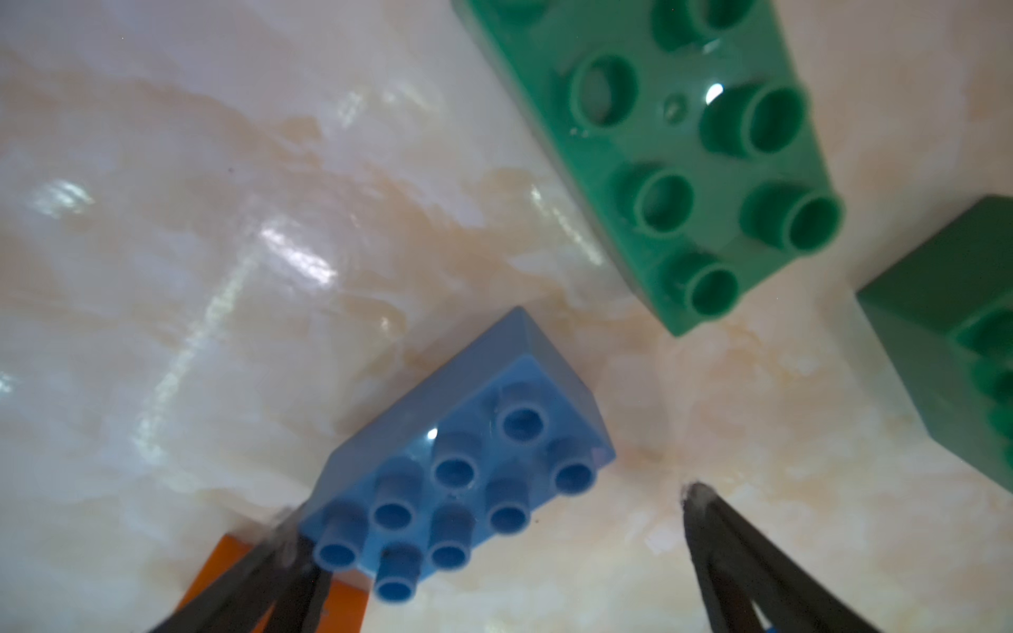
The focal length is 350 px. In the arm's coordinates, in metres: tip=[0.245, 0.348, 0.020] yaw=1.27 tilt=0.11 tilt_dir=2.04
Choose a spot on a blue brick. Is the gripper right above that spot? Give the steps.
Blue brick: at (438, 499)
Going straight down, the gripper lands at: (508, 483)
Offset right in the picture ≈ -0.017 m
Offset up in the picture ≈ 0.017 m, ignoring height (the point only appears below the landing spot because of the viewpoint)
Picture right, in the arm's axes = (cos(yaw), sin(yaw)) = (cos(1.27), sin(1.27)) = (0.296, 0.955)
Picture up, in the arm's axes = (-sin(yaw), cos(yaw)) = (-0.955, 0.296)
Move = offset right * picture right + offset up * picture up = -0.017 * (0.296, 0.955) + 0.017 * (-0.955, 0.296) = (-0.021, -0.011) m
Target = tip + move = (0.245, 0.348) + (-0.021, -0.011) = (0.224, 0.337) m
Length of the move = sqrt((-0.021)^2 + (-0.011)^2) = 0.024 m
Lined up (within 0.02 m)? 0.024 >= 0.02, so no
